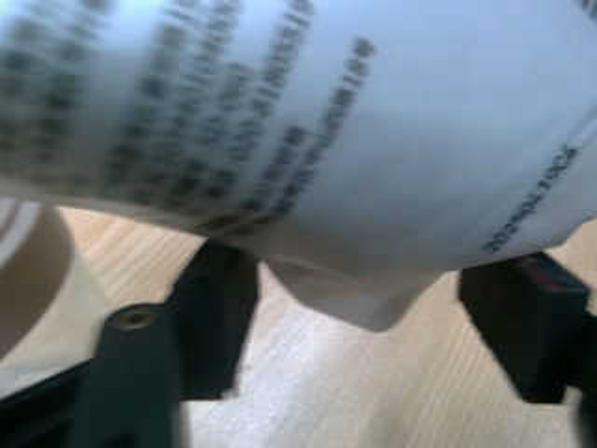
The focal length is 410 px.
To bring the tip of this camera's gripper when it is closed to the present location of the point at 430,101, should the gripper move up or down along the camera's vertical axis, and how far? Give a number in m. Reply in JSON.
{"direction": "up", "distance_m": 0.023}

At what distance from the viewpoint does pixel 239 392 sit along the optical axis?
0.496ft

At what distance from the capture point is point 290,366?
0.158 metres

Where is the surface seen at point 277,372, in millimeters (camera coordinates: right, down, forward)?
(-8, 57, 156)

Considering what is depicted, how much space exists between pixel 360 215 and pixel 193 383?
0.042 m

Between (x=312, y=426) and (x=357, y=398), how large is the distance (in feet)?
0.062

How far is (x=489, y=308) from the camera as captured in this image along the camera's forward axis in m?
0.083

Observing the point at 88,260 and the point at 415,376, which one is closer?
the point at 415,376

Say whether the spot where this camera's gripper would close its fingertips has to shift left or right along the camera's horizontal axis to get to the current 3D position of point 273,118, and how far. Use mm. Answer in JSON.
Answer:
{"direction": "left", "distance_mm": 19}

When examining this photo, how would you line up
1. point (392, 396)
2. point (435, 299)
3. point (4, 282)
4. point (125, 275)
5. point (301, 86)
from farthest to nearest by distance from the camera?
point (125, 275)
point (435, 299)
point (392, 396)
point (4, 282)
point (301, 86)

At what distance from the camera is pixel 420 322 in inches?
6.68

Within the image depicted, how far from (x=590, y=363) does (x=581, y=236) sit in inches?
6.75

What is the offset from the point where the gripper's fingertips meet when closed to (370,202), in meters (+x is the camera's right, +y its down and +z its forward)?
(-0.006, -0.011, -0.056)

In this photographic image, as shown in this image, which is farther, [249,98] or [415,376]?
[415,376]

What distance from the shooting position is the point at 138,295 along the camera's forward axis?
0.193 meters

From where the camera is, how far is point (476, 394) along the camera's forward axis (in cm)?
14.3

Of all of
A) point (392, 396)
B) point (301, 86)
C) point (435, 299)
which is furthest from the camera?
point (435, 299)

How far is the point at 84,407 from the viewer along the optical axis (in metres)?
0.049

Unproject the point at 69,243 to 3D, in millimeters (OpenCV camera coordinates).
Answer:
(-55, 5, 101)

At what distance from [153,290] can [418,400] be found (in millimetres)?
127

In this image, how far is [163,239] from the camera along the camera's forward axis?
22.4 cm

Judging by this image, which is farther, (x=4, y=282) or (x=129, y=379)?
(x=4, y=282)

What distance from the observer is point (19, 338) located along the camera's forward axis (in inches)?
3.19

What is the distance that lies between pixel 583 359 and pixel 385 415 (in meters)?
0.086

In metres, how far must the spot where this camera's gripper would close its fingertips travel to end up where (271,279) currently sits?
0.089

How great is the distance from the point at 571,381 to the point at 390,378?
8.6 cm

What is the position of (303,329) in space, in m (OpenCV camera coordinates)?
(0.002, 0.044, 0.171)
